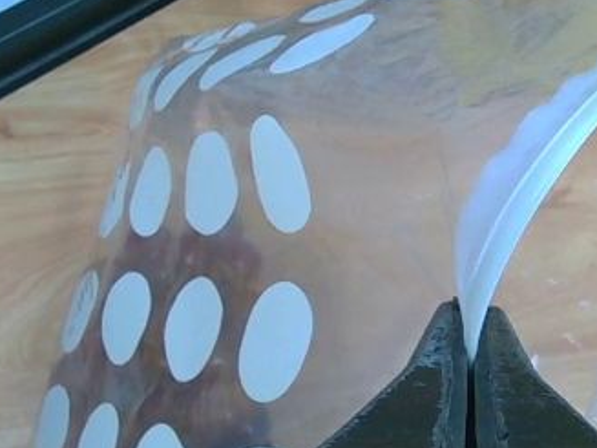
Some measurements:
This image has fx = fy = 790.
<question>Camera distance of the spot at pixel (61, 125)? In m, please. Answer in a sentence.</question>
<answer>The spot at pixel (61, 125) appears at a camera distance of 0.372 meters.</answer>
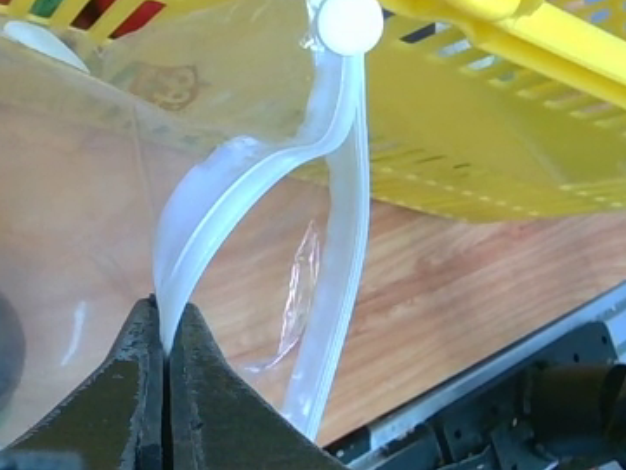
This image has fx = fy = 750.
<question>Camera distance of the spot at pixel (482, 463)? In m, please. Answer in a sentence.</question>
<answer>The spot at pixel (482, 463) appears at a camera distance of 0.515 meters.</answer>
